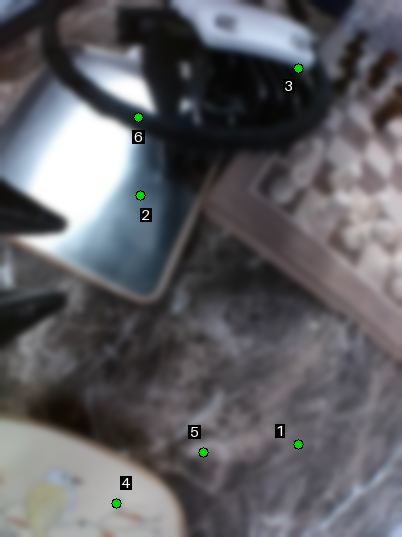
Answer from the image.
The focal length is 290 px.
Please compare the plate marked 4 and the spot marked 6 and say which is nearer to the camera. the spot marked 6
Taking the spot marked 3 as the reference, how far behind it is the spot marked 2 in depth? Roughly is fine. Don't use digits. twelve centimetres
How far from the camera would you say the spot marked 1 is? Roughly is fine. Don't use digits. nineteen centimetres
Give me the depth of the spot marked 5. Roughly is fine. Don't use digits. eighteen centimetres
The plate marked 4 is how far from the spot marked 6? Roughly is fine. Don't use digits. twenty-three centimetres
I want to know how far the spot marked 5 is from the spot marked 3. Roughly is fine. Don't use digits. twenty-two centimetres
